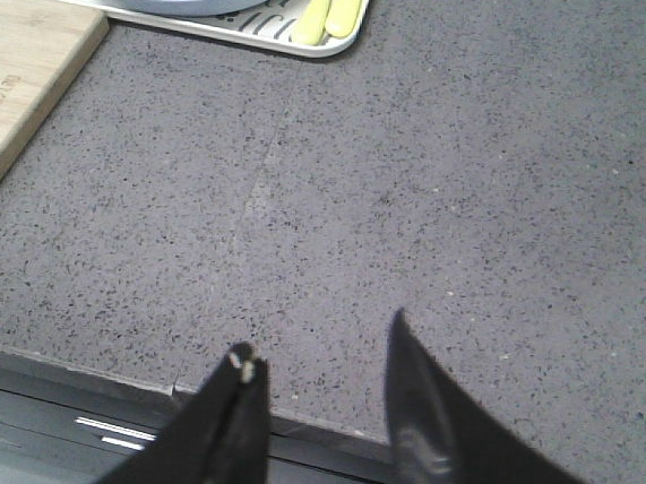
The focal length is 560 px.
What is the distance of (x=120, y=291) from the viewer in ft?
1.030

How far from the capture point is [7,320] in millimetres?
304

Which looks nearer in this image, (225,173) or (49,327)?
(49,327)

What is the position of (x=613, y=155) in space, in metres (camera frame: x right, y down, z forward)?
(0.194, -0.058, 0.377)

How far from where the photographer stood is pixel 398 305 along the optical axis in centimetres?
31.3

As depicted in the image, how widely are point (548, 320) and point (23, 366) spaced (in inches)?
11.30

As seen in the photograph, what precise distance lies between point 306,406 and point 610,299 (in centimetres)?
18.1

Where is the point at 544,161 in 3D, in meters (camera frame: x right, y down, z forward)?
(0.147, -0.054, 0.373)

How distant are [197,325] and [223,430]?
0.230 meters

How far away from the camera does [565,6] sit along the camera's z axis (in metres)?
0.464

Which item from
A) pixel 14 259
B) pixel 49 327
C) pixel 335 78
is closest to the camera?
pixel 49 327

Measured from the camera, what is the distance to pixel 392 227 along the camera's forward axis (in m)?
0.340

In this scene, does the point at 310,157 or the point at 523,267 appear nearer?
the point at 523,267

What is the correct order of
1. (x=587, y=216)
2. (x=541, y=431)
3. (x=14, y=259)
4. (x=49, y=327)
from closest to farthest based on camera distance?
1. (x=541, y=431)
2. (x=49, y=327)
3. (x=14, y=259)
4. (x=587, y=216)

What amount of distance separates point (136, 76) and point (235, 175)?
4.81 inches

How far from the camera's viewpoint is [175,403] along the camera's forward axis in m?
0.292

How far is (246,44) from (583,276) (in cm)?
28.4

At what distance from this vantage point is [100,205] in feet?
1.131

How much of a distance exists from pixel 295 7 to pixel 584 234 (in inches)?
10.87

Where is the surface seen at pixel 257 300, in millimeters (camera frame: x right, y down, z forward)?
(-37, 33, 312)

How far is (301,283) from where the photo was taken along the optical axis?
0.318 meters

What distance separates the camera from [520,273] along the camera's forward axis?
0.327 metres

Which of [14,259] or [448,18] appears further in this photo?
[448,18]
